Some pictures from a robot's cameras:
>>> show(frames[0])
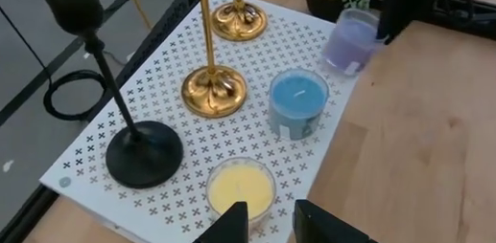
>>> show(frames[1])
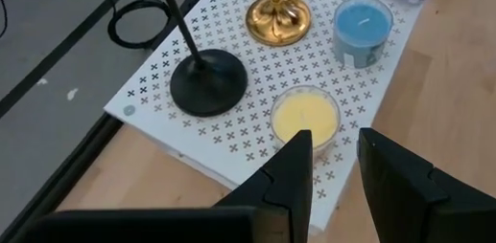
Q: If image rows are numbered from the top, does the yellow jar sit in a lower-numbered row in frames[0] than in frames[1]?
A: no
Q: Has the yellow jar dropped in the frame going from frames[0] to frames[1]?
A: no
